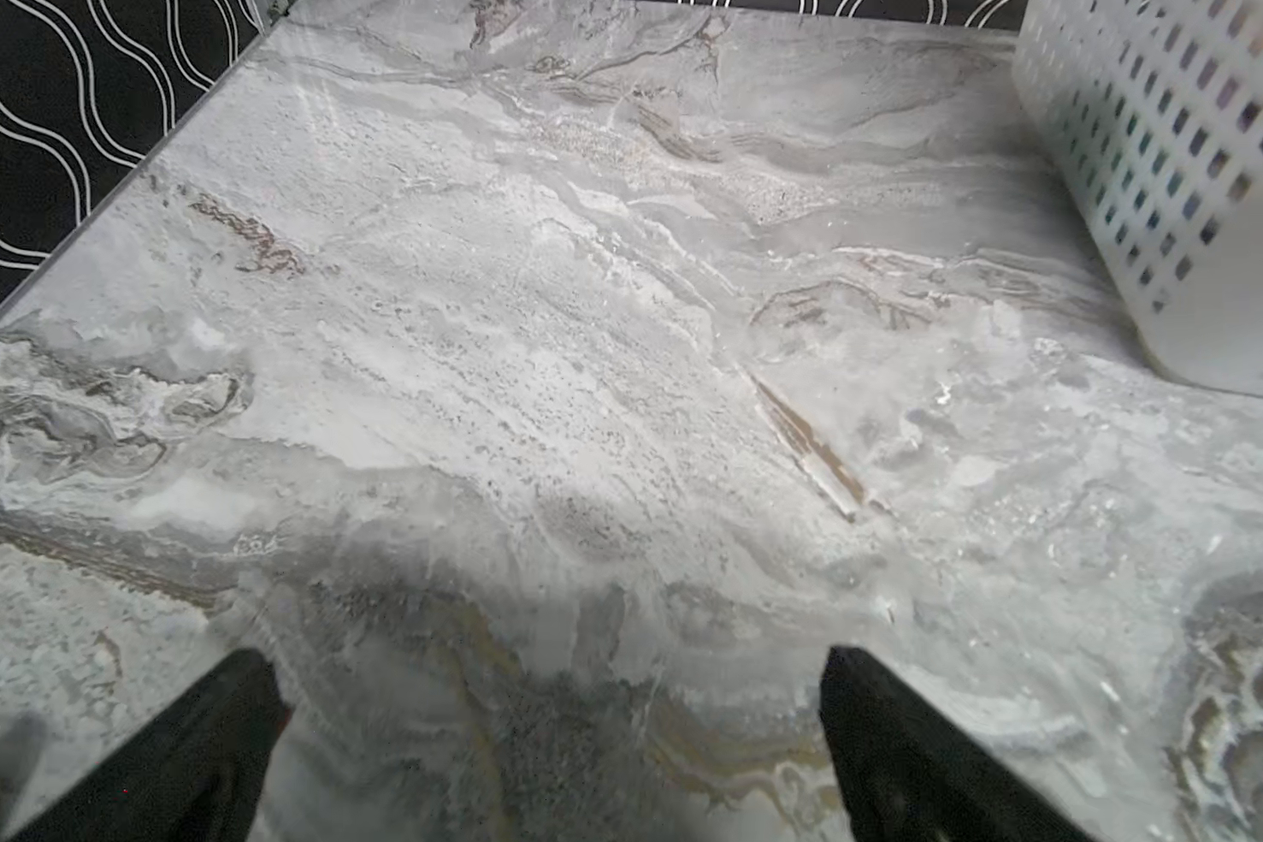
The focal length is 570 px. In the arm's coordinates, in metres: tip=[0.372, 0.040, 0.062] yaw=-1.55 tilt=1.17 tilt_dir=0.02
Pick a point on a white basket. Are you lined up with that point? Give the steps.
White basket: pixel (1201, 56)
Going straight down, the gripper lands at: (552, 743)
Error right in the image ≈ 0.190 m
Error up in the image ≈ 0.150 m
Image right, in the arm's axes = (cos(yaw), sin(yaw)) = (cos(-1.55), sin(-1.55)) = (0.021, -1.000)
Image up, in the arm's axes = (-sin(yaw), cos(yaw)) = (1.000, 0.021)
Move = error right · image right + error up · image up = 0.190 · (0.021, -1.000) + 0.150 · (1.000, 0.021) = (0.154, -0.187) m
Target = tip + move = (0.372, 0.040) + (0.154, -0.187) = (0.526, -0.147) m
Length of the move = √(0.154² + (-0.187)²) = 0.242 m
Lined up (within 0.02 m)? 0.242 ≥ 0.02, so no
